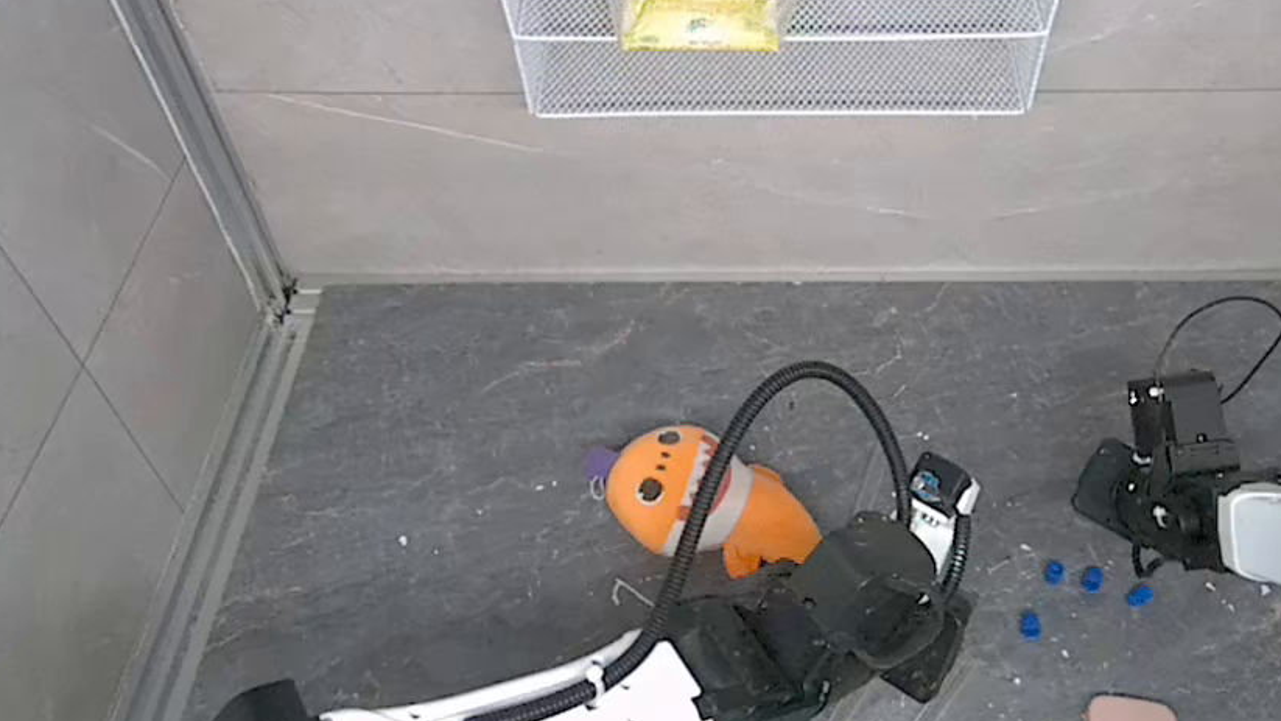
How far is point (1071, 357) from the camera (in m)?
1.17
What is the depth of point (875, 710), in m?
0.93
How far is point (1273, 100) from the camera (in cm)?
109.7
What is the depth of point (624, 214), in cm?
120.5
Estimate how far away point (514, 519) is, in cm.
105.2
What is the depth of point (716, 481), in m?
0.60
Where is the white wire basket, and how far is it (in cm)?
(607, 11), 88.7 cm
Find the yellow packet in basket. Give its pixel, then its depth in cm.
(719, 10), 87.7 cm
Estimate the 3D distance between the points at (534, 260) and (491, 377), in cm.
16.9
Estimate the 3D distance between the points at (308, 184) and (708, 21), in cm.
52.7
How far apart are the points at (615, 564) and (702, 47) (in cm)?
45.3
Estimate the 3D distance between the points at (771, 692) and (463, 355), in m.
0.69
